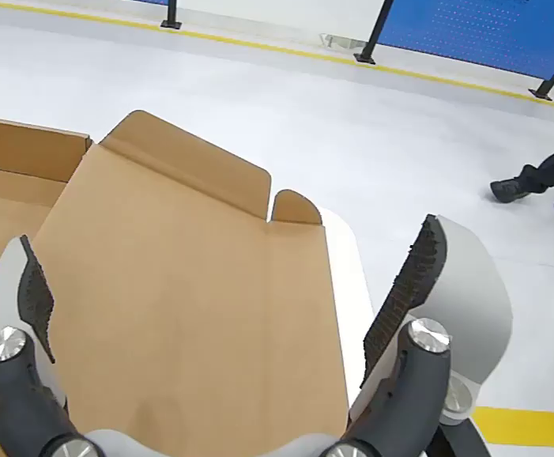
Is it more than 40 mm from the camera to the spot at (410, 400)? yes
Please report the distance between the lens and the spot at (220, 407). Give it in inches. I'd say 10.8 in.
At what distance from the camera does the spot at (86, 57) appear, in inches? I'd say 79.7 in.
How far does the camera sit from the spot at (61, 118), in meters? Around 1.603 m.
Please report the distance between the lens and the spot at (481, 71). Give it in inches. 115.8 in from the camera.
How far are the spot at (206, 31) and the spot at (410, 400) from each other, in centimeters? I'd say 290.0 cm.
